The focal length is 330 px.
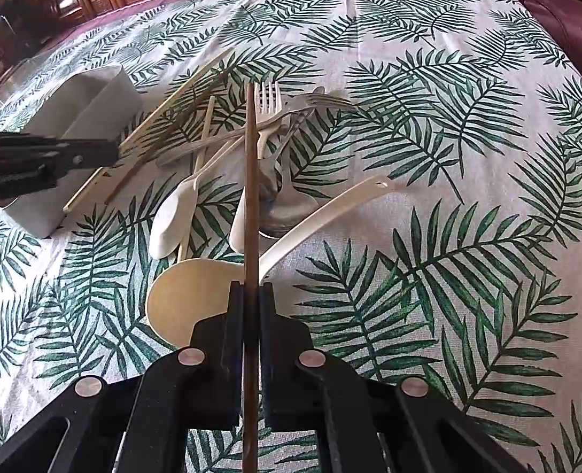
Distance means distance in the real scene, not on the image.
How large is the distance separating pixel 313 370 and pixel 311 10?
47.2cm

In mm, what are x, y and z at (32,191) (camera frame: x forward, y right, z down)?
(123, -125, -20)

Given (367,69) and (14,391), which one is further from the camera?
(367,69)

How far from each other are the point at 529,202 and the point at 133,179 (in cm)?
32.2

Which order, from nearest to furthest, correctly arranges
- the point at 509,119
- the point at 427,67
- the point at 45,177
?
the point at 45,177, the point at 509,119, the point at 427,67

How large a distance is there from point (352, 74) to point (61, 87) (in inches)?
13.95

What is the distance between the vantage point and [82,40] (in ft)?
1.953

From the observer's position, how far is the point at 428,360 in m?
0.157

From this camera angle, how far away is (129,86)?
30.0 centimetres

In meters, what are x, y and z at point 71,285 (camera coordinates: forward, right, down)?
(0.217, -0.171, 0.042)

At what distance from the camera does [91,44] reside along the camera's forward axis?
0.545 m

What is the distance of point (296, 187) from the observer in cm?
23.0

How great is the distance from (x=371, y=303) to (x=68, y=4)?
6.598 ft

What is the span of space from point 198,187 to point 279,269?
0.098m

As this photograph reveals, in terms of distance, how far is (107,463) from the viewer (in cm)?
5.3

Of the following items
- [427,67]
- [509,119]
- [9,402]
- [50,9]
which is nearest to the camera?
[9,402]

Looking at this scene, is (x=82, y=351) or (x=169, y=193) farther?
(x=169, y=193)

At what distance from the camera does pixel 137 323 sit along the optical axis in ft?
0.635

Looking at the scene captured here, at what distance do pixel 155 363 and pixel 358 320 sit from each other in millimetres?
124

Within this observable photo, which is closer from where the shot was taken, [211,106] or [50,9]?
[211,106]

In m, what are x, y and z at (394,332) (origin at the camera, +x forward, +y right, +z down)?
(0.168, 0.057, 0.052)

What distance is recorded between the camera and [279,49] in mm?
337

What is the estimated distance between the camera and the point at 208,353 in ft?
0.274
